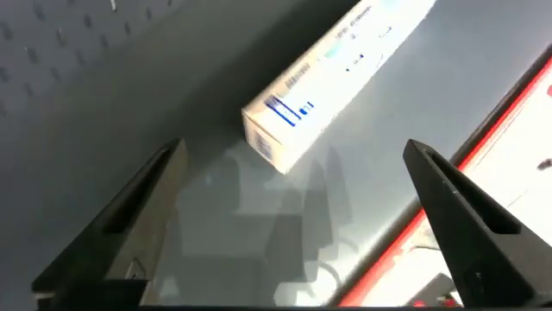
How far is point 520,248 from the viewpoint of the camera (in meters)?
0.07

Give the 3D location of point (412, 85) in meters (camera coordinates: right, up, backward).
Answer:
(0.129, 0.069, -0.265)

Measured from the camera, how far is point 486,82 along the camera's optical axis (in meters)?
0.27

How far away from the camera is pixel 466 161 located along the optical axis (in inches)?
10.07

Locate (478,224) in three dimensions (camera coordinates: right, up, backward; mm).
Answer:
(58, -19, -80)

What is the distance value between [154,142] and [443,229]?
20.4 centimetres

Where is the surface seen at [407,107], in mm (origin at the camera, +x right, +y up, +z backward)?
(122, 47, -260)

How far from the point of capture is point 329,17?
0.908ft

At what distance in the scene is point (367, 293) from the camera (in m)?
0.22

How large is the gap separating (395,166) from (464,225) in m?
0.16

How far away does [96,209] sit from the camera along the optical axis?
8.35 inches

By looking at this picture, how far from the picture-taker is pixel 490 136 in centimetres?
26.3

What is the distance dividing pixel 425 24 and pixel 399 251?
0.729 ft

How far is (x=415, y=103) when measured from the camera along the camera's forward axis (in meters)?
0.26

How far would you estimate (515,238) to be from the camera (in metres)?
0.07
